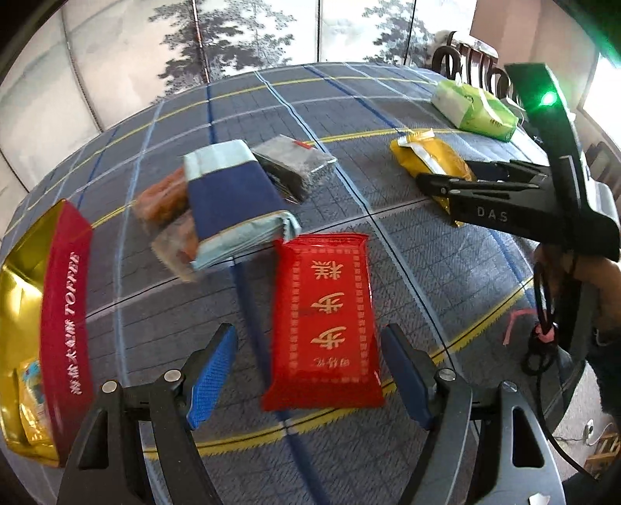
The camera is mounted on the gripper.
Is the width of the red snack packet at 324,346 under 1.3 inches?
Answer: no
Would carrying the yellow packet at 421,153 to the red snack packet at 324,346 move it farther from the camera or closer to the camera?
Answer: closer
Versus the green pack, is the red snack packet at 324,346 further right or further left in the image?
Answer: left
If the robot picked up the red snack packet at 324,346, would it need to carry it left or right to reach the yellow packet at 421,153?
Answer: right
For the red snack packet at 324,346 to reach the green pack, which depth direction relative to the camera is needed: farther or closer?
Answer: farther
